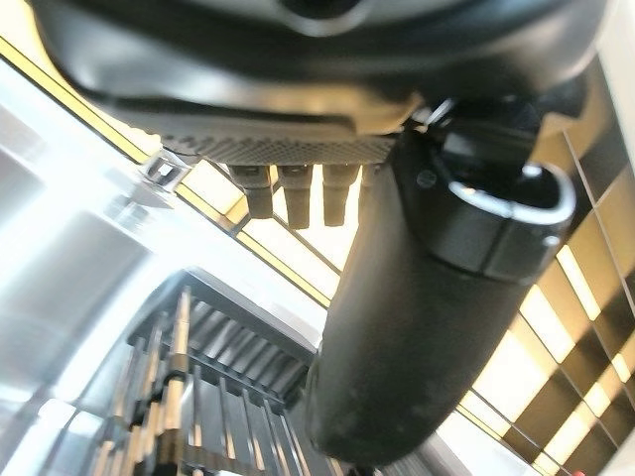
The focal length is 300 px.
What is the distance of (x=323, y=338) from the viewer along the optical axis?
0.087 m

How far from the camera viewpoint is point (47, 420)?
292mm

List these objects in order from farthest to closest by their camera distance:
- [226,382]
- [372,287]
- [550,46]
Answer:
[226,382]
[372,287]
[550,46]

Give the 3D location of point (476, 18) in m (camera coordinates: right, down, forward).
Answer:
(0.019, -0.030, 0.038)

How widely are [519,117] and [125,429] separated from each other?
222 millimetres

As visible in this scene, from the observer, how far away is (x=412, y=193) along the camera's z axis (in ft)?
0.162

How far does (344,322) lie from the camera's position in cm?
7.1

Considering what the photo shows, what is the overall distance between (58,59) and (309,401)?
10.3cm

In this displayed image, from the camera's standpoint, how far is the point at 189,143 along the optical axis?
0.072 meters

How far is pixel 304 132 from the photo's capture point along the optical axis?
0.062 meters

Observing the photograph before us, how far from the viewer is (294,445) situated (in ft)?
0.998

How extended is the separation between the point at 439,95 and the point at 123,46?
4.7cm

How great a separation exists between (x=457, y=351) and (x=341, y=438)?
0.048 m

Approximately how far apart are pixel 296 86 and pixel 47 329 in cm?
36.5

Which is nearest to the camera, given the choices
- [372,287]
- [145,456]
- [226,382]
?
[372,287]

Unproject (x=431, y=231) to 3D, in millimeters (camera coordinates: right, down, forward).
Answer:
(17, -3, 48)

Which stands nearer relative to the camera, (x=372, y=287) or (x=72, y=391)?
(x=372, y=287)

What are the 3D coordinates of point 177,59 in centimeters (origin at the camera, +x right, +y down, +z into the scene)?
(-2.2, -2.8, 4.4)

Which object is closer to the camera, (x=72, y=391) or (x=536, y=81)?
(x=536, y=81)

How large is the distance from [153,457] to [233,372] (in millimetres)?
210

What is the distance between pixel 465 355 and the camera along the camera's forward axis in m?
0.061

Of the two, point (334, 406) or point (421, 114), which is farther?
point (334, 406)

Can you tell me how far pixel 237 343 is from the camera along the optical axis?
33.9 cm
